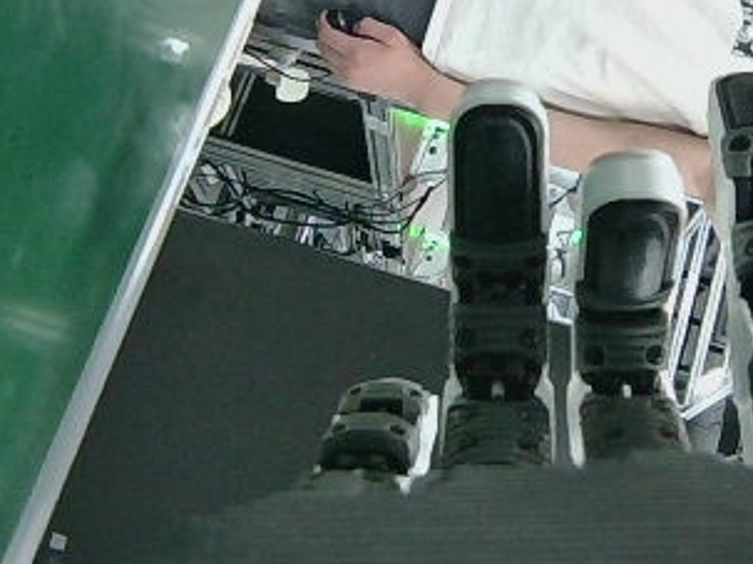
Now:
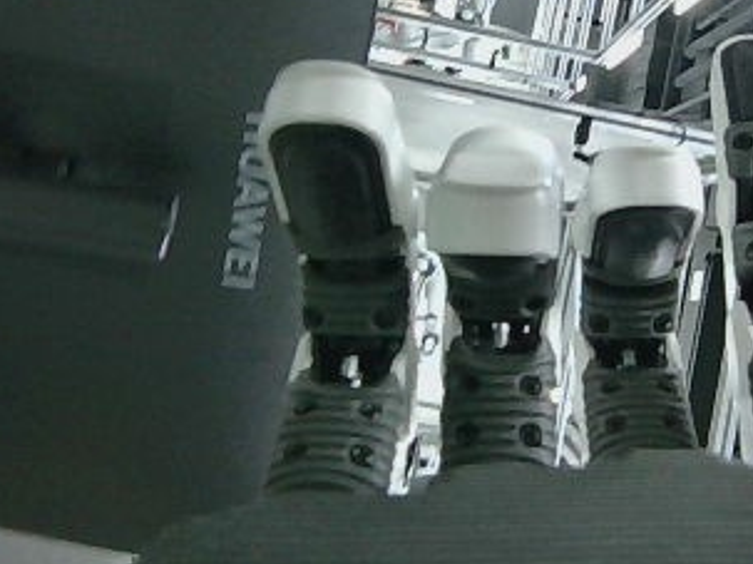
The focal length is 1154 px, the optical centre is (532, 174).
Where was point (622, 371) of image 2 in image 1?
moved
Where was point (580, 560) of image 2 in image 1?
on the gripper
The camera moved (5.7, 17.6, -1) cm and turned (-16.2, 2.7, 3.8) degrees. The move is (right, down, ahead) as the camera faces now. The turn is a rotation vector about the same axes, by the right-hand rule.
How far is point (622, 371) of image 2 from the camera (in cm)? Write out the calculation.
In image 1: it moved, so can't triangulate
Depth by eye ~ 19.7 cm
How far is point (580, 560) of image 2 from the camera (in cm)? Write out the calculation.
In image 1: it moves with the camera, so can't triangulate
Depth by eye ~ 10.0 cm
